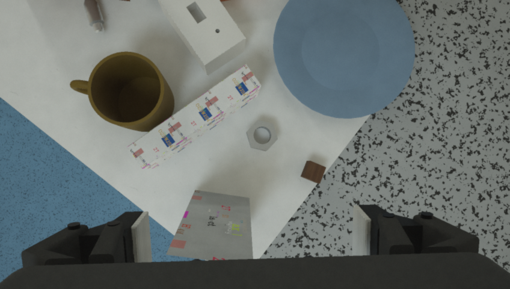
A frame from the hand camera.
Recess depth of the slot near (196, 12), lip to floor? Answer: Approximately 0.8 in.
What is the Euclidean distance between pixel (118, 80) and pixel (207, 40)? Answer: Approximately 5.2 in.
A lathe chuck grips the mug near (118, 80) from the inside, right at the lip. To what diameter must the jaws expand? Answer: Approximately 3.1 in.
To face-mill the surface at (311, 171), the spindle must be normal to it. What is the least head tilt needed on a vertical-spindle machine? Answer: Approximately 0 degrees.
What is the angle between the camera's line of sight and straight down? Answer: Approximately 5 degrees.
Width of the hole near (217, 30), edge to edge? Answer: Approximately 0.2 in.
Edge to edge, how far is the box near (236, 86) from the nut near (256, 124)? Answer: Approximately 1.1 in.
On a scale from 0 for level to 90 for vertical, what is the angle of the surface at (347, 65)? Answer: Approximately 0 degrees.
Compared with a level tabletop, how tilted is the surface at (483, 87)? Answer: Approximately 0 degrees.
